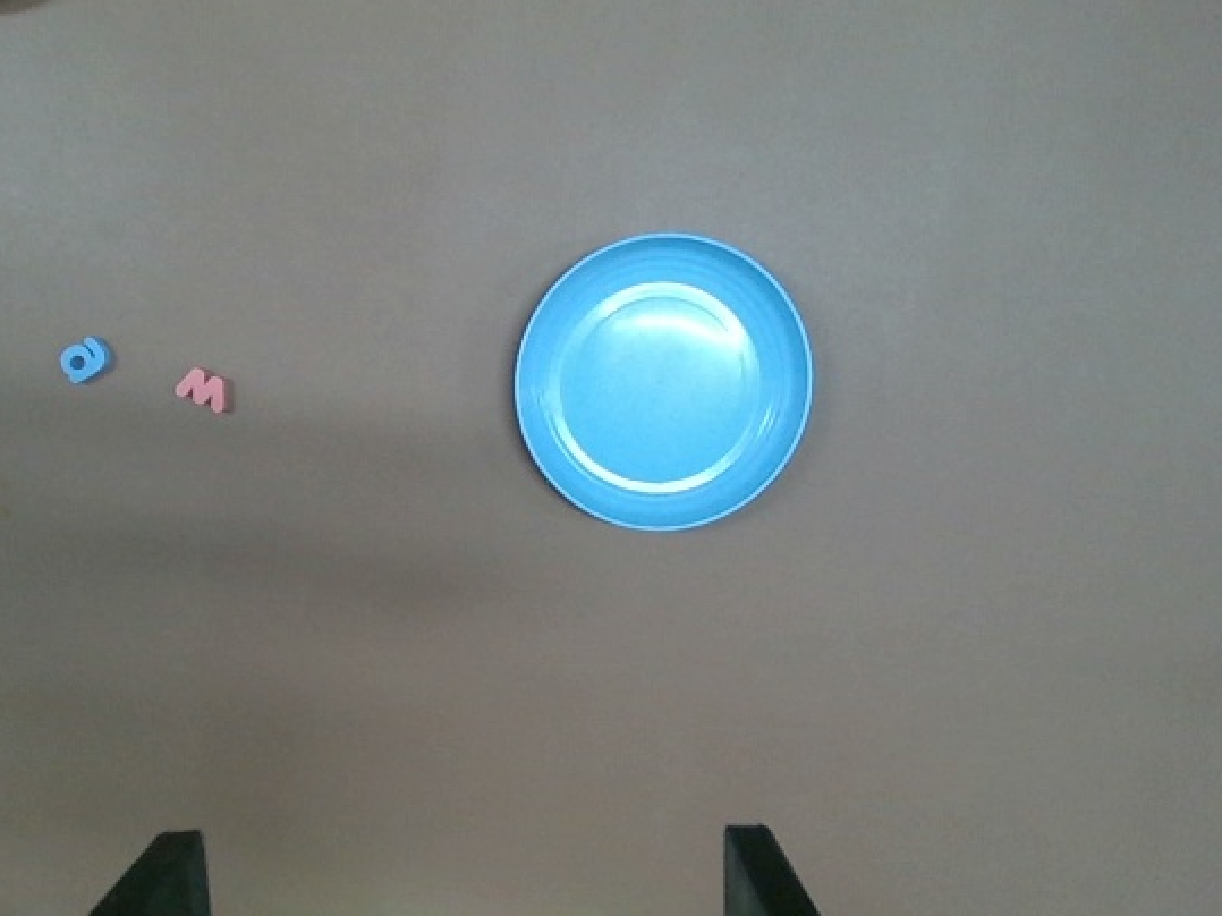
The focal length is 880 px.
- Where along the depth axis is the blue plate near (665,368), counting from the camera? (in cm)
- 59.6 cm or so.
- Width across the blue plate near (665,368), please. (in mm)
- About 195 mm across.
